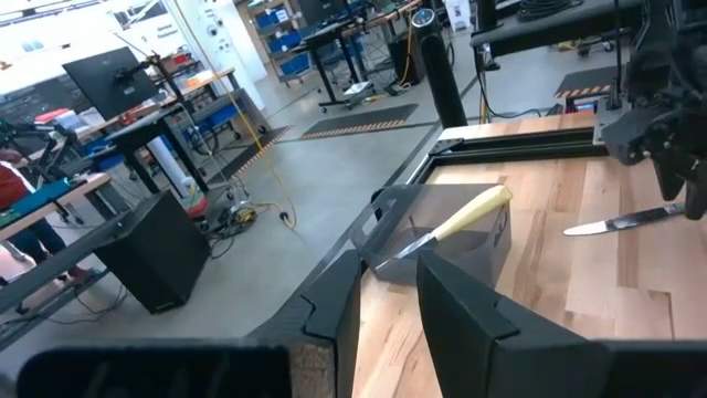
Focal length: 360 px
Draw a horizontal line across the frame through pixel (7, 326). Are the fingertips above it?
Yes.

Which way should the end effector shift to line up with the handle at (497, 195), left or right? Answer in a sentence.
With respect to the fingers, the handle at (497, 195) is located on the right.

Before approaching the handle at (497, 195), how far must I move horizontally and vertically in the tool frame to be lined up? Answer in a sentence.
The sideways and vertical offset from the gripper's axis to the handle at (497, 195) is 6.4in right and 3.4in down.

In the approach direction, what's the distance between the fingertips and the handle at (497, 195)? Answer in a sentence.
The axial distance from the jaws to the handle at (497, 195) is 12.6in.

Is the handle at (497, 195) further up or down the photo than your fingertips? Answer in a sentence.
The handle at (497, 195) is further up in the photo.

